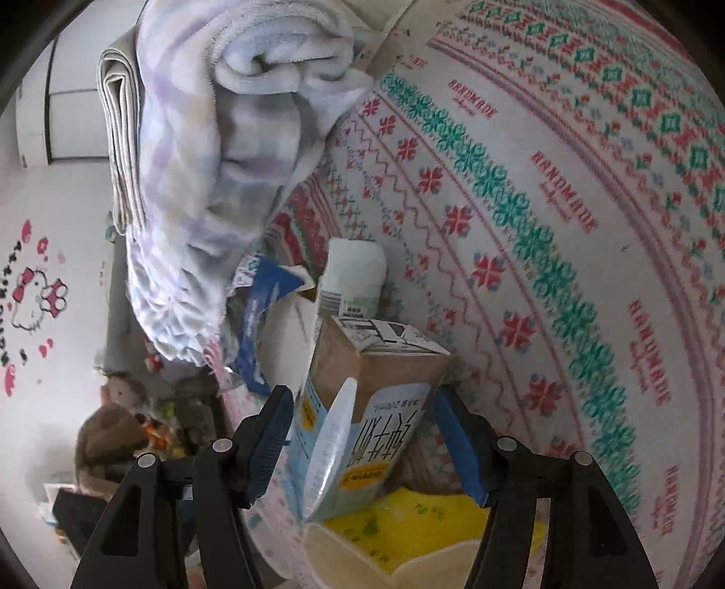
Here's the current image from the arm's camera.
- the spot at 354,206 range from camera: 0.170 metres.
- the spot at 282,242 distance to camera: 0.237 metres.
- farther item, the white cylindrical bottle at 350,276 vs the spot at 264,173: The spot at 264,173.
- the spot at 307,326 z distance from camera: 0.168 metres.
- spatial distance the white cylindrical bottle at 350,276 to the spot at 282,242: 0.138 metres.
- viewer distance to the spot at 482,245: 0.110 metres.
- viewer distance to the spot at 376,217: 0.156 metres.
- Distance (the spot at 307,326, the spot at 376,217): 0.077 metres.
